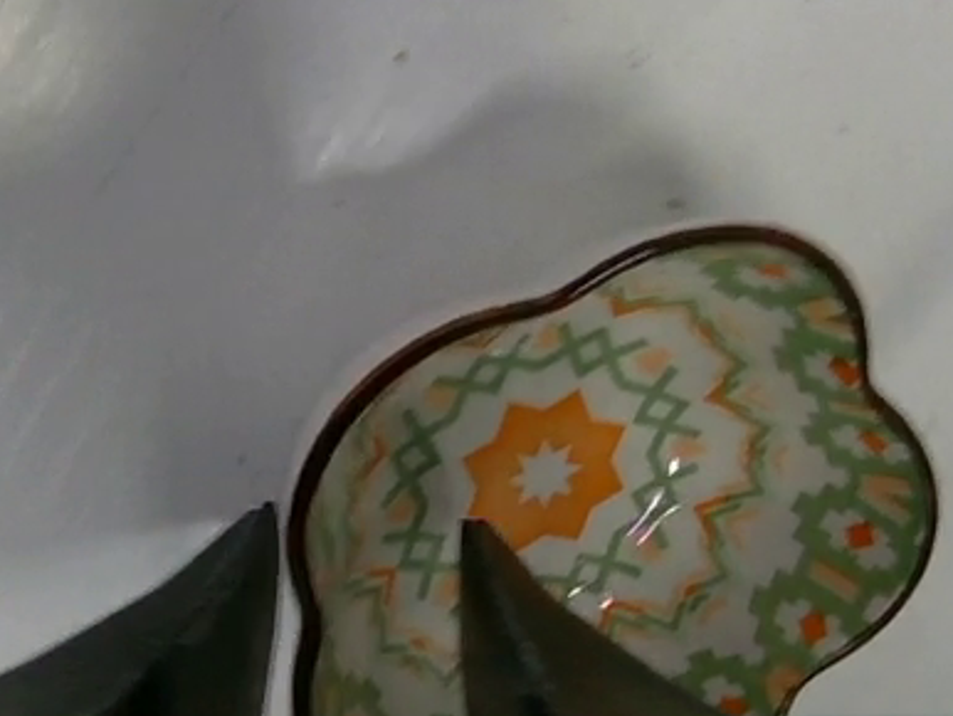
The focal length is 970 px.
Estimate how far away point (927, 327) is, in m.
0.179
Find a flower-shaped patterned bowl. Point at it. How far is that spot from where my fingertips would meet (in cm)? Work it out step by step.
Where the fingertips would meet: at (367, 539), depth ≈ 14.9 cm
Flower-shaped patterned bowl: at (655, 492), depth ≈ 16.8 cm
Ahead = object depth − fingertip depth = 16.8 − 14.9 = 1.9 cm
Right of the fingertips ≈ 4.9 cm
Down from the fingertips ≈ -0.6 cm
Straight-line distance = √(ahead² + right² + down²) = √(1.9² + 4.9² + (-0.6)²) = 5.3 cm
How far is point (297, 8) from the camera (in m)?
0.129
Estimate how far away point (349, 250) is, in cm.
14.5
